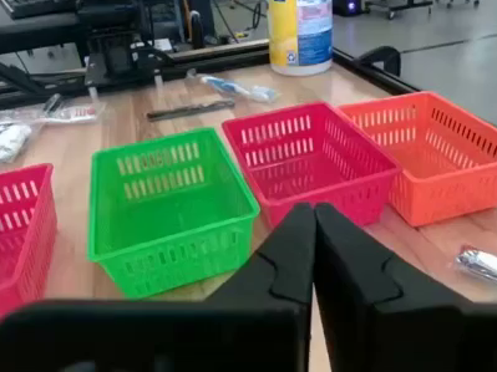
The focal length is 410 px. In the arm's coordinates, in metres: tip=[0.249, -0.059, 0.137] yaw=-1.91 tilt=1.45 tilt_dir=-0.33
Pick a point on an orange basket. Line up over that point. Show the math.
Orange basket: at (439, 153)
Where the gripper would land: below the image
Gap right in the image ≈ 0.152 m
Gap up in the image ≈ 0.286 m
Image right, in the arm's axes = (cos(yaw), sin(yaw)) = (cos(-1.91), sin(-1.91)) = (-0.333, -0.943)
Image up, in the arm's axes = (-sin(yaw), cos(yaw)) = (0.943, -0.333)
Move = gap right · image right + gap up · image up = 0.152 · (-0.333, -0.943) + 0.286 · (0.943, -0.333) = (0.219, -0.239) m
Goal = tip + move = (0.249, -0.059) + (0.219, -0.239) = (0.468, -0.298) m
Distance to move = √(0.219² + (-0.239)²) = 0.324 m
Lined up to begin with (within 0.02 m)? 0.324 ≥ 0.02, so no
